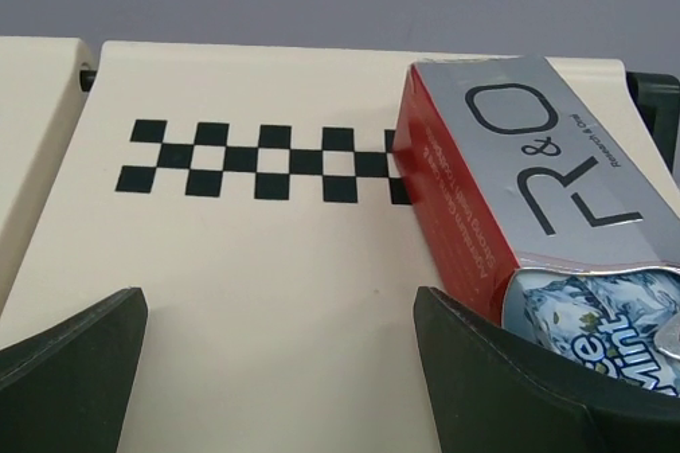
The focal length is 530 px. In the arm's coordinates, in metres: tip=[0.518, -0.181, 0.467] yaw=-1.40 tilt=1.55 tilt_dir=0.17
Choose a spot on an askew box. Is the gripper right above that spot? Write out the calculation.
Askew box: pixel (551, 235)
Where the gripper would land: (274, 320)
Gap right in the picture ≈ 0.067 m
Gap up in the picture ≈ 0.001 m
Picture right, in the arm's axes = (cos(yaw), sin(yaw)) = (cos(-1.40), sin(-1.40)) = (0.170, -0.985)
Picture up, in the arm's axes = (-sin(yaw), cos(yaw)) = (0.985, 0.170)
Move = gap right * picture right + gap up * picture up = 0.067 * (0.170, -0.985) + 0.001 * (0.985, 0.170) = (0.012, -0.066) m
New position = tip + move = (0.518, -0.181) + (0.012, -0.066) = (0.530, -0.247) m
Distance to move = sqrt(0.012^2 + (-0.066)^2) = 0.067 m
Lined up (within 0.02 m)? 0.067 >= 0.02, so no
